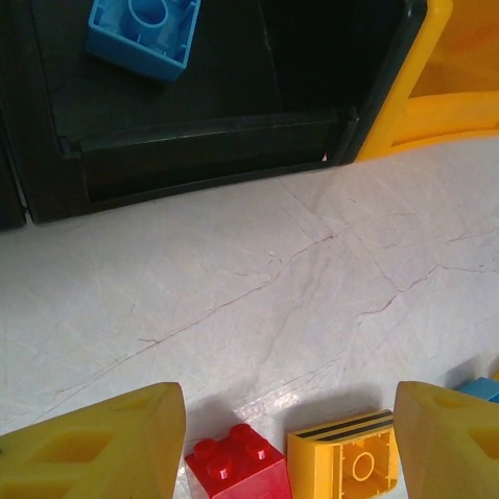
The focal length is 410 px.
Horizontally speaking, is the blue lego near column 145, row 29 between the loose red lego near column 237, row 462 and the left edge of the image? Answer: yes
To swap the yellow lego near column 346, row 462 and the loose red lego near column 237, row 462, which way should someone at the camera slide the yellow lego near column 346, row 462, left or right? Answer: left
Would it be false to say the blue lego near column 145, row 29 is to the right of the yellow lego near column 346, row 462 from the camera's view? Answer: yes
